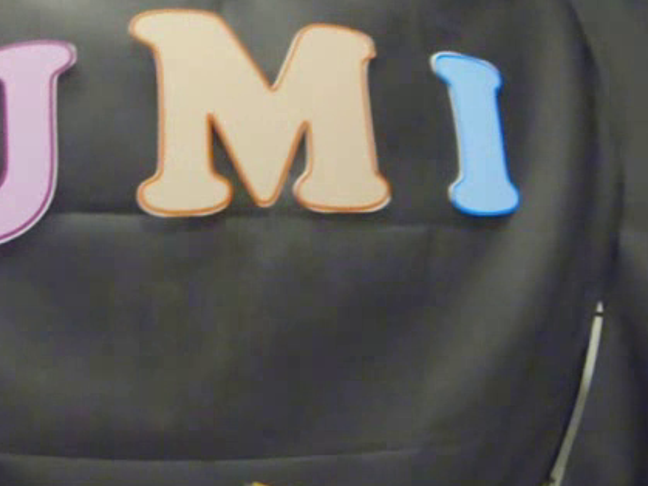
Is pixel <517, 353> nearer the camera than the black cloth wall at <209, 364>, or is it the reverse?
The black cloth wall at <209, 364>, by the look of it.
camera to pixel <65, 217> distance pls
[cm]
I'd say 52.7 centimeters.
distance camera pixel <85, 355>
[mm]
Its depth is about 540 millimeters.
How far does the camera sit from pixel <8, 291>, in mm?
512 millimeters, roughly.
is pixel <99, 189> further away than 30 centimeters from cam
yes
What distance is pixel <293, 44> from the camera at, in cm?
About 61.6 centimeters.
